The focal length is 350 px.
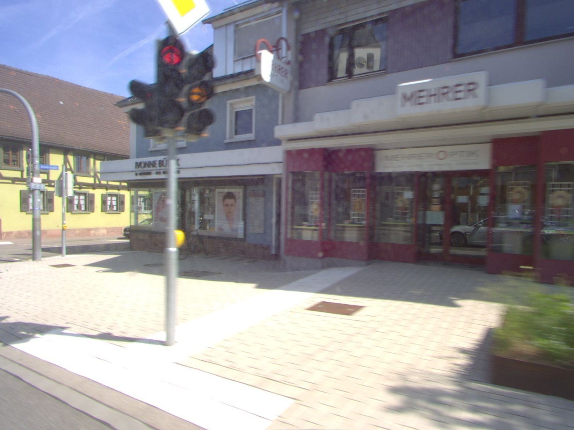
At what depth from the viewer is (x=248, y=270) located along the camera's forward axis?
9.97 meters

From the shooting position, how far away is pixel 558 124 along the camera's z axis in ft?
18.6

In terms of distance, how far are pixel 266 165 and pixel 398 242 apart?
4513mm

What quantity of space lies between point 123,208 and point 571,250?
32.2 meters

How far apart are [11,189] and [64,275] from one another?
2000cm

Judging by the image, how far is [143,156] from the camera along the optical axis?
14.3 ft

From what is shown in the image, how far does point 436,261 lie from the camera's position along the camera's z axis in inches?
328

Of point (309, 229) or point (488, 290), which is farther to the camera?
point (309, 229)

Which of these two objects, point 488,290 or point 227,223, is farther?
point 227,223

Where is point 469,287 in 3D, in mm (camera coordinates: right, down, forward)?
(3126, 1190, 5814)

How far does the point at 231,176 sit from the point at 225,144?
2114 mm

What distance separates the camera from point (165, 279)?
27.9 ft

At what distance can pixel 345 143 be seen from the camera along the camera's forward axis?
7.86 m

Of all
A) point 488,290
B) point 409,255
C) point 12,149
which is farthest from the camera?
point 12,149

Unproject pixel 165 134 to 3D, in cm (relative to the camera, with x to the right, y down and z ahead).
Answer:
(-146, -94, 440)

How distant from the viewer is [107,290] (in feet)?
24.3

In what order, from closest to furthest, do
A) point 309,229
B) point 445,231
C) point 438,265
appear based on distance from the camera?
point 438,265 → point 309,229 → point 445,231

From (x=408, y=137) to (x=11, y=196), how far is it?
87.5ft

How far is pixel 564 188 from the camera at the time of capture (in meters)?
5.55

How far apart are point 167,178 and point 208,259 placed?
11.0ft

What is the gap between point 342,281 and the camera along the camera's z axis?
6.72 meters

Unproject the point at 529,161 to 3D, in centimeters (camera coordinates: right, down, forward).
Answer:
(425, -90, 595)

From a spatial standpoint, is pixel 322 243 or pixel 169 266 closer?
pixel 322 243
